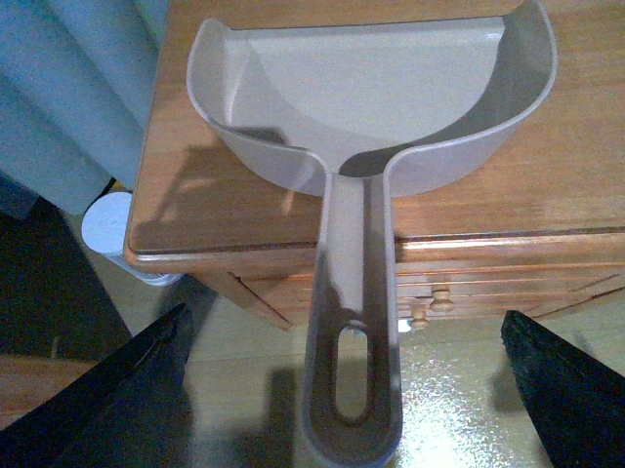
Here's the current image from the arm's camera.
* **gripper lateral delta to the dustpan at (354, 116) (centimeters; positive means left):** -2.1
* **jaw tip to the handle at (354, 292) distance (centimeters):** 5.7
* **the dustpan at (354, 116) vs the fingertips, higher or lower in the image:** higher
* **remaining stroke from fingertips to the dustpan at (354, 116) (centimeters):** 19.9
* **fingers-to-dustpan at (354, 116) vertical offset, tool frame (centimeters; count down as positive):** -0.8
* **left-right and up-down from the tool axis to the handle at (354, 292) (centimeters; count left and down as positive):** -0.9, 2.8
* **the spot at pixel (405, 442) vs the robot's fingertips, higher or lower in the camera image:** lower
